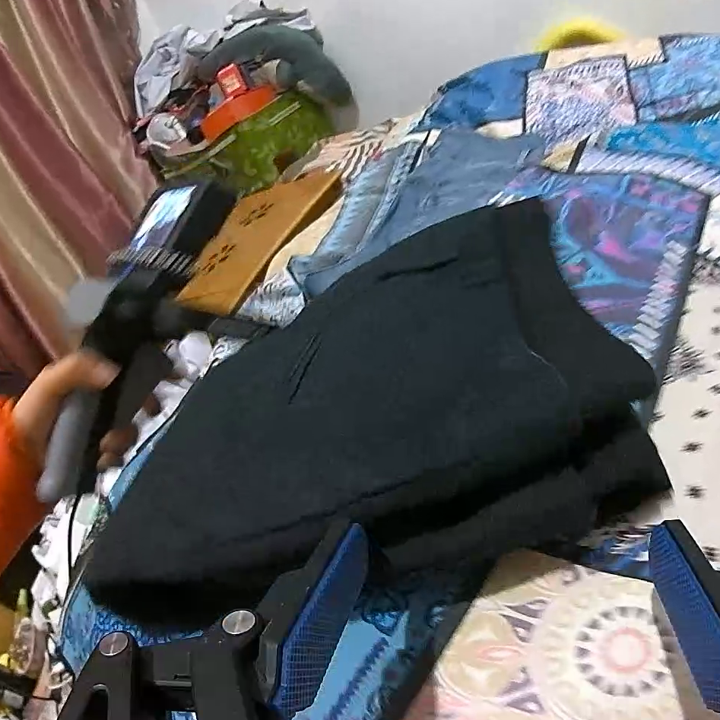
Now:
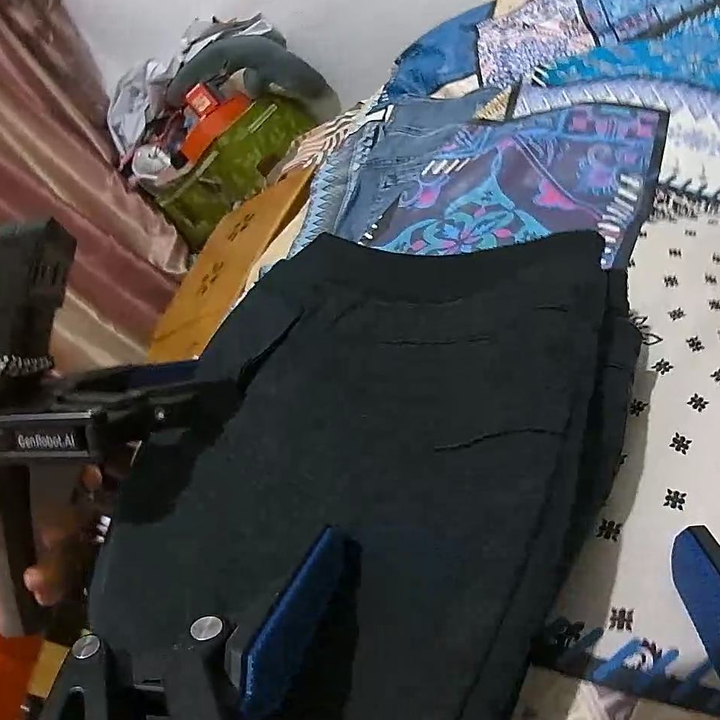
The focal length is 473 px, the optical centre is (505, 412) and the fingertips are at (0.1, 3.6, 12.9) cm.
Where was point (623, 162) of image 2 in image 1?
[671, 230]
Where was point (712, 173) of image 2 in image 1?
out of view
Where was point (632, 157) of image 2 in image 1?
[679, 228]
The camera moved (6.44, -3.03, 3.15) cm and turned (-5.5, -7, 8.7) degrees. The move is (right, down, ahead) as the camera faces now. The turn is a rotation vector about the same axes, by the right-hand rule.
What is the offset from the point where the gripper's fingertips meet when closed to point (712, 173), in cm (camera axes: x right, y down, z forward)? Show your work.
Match in image 1: out of view, so can't triangulate
Estimated depth: about 24.6 cm
Right of the camera: about 12.8 cm
Down from the camera: about -14.8 cm
From the fingertips = (right, down, depth) - fingertips = (12.8, -14.8, 24.6) - (0.1, 3.6, 12.9) = (12.7, -18.4, 11.7) cm
Between the fingers? no
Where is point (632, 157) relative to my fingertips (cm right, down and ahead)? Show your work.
Match in image 1: (679, 228)
Lens distortion: noticeable, but triangulation still works here
Corrected for the turn = (679, 228) rotated by (5.5, 7, -8.7) degrees = (721, 130)
Disparity in x = 721 - 632 = 89 px
Pixels from centre = 721 - 505 = 216 px
Depth = (focal length * move right - pixels from centre * move ahead) / disparity = (473 * 6.44 - 216 * 3.15) / 89 = (3046.12 - 680.4) / 89 = 2365.72 / 89 = 26.6 cm
Right of the camera: about 8.2 cm
Down from the camera: about -16.5 cm
From the fingertips = (right, down, depth) - fingertips = (8.2, -16.5, 26.6) - (0.1, 3.6, 12.9) = (8.1, -20.1, 13.7) cm
Between the fingers? no
